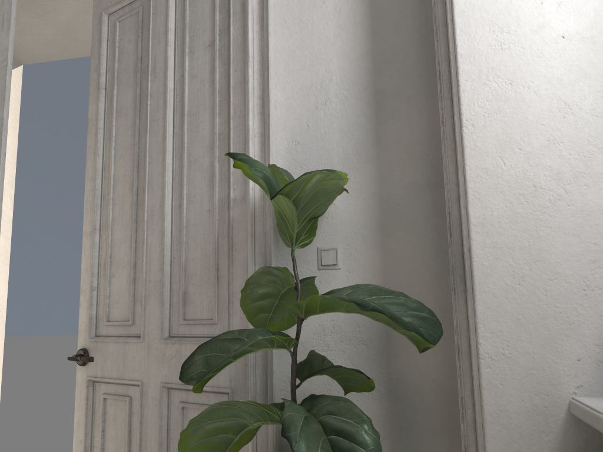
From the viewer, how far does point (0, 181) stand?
7.09ft

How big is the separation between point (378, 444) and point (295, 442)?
19 centimetres

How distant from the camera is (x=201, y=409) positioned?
76.7 inches

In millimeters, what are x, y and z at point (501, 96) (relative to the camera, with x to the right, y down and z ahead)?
(539, -362, 1407)

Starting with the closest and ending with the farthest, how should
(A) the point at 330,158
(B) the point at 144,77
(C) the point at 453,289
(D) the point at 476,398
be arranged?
1. (D) the point at 476,398
2. (C) the point at 453,289
3. (A) the point at 330,158
4. (B) the point at 144,77

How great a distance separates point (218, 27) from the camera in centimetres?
214

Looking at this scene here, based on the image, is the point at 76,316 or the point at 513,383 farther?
the point at 76,316

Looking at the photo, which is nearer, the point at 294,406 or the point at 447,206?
the point at 294,406

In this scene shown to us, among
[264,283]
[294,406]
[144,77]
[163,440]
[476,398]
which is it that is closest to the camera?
[294,406]

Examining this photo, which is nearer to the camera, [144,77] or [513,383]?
[513,383]

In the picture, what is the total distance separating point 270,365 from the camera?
1.76 m

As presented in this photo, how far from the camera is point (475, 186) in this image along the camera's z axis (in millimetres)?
1385

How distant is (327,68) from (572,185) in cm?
96

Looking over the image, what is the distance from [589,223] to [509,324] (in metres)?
0.32

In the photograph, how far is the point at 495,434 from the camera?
1.28 meters

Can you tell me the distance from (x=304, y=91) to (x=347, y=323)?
0.85 m

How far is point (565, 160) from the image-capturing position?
1348 millimetres

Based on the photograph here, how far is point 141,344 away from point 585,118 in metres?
1.78

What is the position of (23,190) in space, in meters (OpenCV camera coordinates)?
(-21.14, -3.01, 39.75)

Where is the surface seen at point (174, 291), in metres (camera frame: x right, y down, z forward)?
(-0.51, 0.24, 2.11)

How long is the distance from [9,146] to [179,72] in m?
1.69

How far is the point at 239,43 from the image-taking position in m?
2.03

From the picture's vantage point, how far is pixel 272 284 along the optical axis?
1599mm
